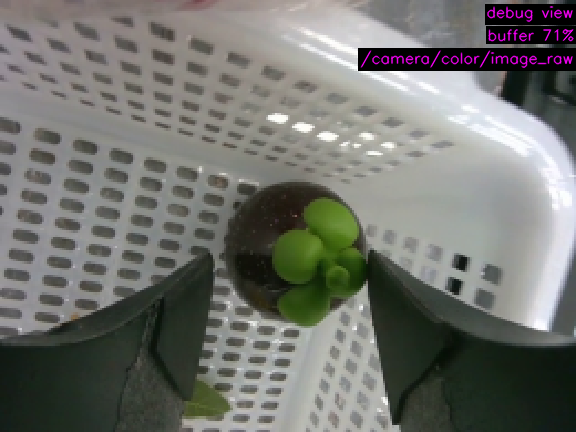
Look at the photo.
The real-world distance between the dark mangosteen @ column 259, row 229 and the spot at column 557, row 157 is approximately 10.7 cm.
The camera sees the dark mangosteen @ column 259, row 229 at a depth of 14.4 cm.
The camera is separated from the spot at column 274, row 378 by 21.2 cm.
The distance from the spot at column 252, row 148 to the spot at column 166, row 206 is 5.6 cm.
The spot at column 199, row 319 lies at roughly 12.6 cm from the camera.
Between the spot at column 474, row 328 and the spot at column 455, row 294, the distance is 8.2 cm.
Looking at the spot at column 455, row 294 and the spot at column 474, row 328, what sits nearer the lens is the spot at column 474, row 328.
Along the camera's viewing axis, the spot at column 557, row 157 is 11.4 cm out.
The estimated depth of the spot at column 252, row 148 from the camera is 15.6 cm.
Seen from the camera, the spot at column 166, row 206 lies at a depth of 17.7 cm.
